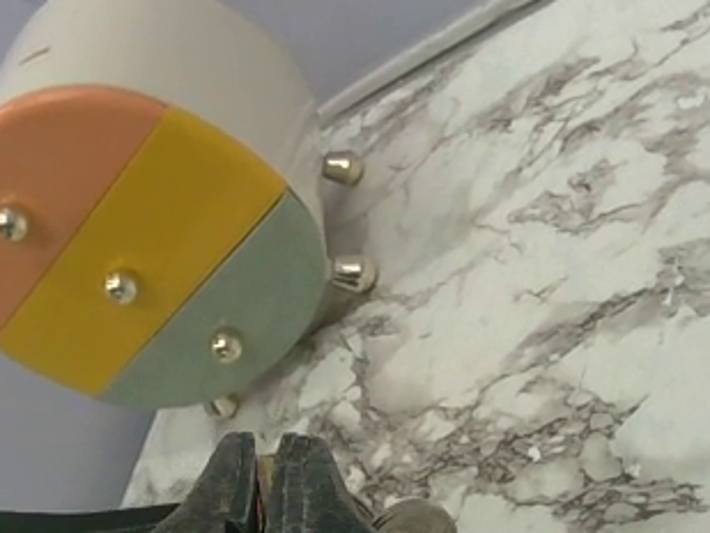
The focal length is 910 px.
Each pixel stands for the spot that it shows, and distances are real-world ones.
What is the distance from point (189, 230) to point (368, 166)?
0.195 m

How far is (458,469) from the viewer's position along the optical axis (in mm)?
432

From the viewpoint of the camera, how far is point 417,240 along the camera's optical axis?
1.878ft

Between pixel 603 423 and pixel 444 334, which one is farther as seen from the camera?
pixel 444 334

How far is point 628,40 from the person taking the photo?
0.500 metres

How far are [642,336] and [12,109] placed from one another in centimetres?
33.9

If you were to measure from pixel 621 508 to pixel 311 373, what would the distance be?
11.17 inches

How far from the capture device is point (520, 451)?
0.405 metres

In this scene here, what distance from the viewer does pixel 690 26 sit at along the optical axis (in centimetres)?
46.5

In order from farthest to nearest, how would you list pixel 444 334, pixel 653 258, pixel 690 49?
pixel 444 334 → pixel 690 49 → pixel 653 258

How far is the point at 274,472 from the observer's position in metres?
0.121

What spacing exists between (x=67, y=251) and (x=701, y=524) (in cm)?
37.7

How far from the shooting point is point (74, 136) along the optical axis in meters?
0.490

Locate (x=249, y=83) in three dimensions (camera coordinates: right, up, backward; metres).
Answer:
(-0.066, 0.112, -0.570)

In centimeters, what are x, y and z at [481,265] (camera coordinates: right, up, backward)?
(6.9, 0.0, -50.3)

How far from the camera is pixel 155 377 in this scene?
23.58 inches

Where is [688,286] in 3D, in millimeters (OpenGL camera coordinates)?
(137, -9, -378)

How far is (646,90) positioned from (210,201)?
0.239m

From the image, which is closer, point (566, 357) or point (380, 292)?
point (566, 357)

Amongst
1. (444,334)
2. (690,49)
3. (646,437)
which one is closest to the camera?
(646,437)

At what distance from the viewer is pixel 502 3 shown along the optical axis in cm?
64.8

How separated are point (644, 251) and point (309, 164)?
0.252 m

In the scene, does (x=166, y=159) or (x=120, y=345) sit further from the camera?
(x=120, y=345)
